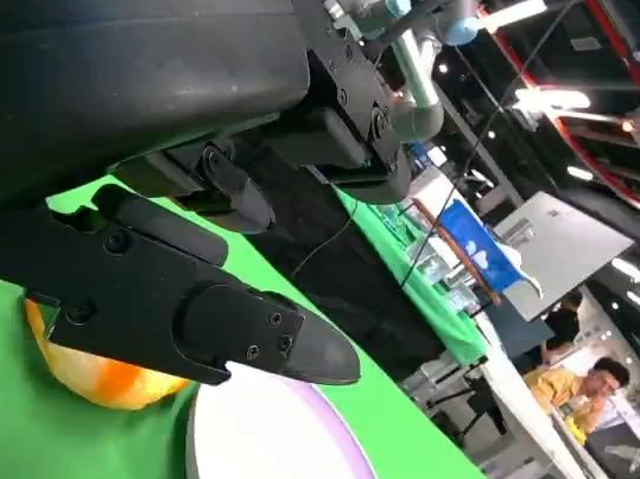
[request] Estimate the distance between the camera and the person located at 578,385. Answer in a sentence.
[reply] It's 9 ft away.
